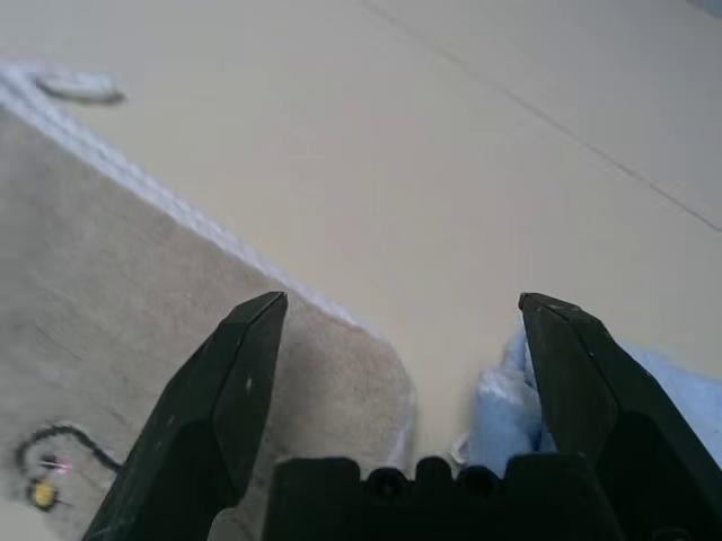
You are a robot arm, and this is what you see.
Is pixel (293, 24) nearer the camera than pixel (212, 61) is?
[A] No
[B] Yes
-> [A] No
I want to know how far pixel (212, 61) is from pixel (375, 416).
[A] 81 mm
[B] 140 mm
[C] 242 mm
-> [C] 242 mm
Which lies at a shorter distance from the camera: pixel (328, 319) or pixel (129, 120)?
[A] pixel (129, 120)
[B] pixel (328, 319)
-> [B] pixel (328, 319)
